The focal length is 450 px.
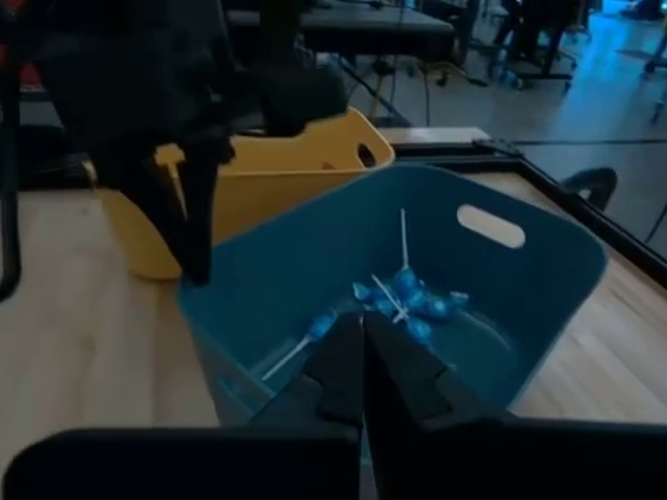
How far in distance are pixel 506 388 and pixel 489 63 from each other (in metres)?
5.006

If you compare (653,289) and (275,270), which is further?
(653,289)

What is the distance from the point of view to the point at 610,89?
14.741 ft

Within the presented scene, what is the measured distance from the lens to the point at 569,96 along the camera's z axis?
4184 millimetres

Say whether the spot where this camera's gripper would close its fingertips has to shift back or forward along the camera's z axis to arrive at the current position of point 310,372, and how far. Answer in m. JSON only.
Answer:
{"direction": "back", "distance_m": 0.036}

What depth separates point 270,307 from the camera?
0.342m

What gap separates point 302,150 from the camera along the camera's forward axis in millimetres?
568

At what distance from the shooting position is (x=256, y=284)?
32.1cm

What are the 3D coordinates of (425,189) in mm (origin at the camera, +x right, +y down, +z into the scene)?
(82, -54, 409)

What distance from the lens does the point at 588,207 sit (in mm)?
609

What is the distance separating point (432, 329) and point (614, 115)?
166.99 inches

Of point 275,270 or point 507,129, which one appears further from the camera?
point 507,129

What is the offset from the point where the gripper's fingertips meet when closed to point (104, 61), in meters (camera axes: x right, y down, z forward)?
(-0.084, -0.085, 0.044)

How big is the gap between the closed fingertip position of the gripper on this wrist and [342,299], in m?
0.303

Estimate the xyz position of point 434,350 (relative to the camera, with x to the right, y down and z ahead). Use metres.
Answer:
(0.083, 0.084, 0.382)

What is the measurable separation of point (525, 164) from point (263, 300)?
1.746 ft

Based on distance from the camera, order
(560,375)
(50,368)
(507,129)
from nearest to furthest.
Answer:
(50,368), (560,375), (507,129)

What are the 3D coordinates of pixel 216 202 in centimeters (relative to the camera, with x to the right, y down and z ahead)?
(-9.8, -4.0, 37.1)

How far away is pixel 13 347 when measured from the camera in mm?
340

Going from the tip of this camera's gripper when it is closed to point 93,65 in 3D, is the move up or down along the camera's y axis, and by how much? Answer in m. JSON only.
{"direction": "up", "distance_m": 0.084}

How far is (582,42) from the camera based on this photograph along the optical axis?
16.283 ft

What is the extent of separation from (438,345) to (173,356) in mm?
220

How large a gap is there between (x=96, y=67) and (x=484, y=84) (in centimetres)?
442.3

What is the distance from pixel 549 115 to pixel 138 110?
4066 mm

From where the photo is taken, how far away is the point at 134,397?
0.319 m

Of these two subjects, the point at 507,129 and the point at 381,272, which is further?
the point at 507,129

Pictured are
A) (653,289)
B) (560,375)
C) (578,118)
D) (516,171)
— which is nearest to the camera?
(560,375)
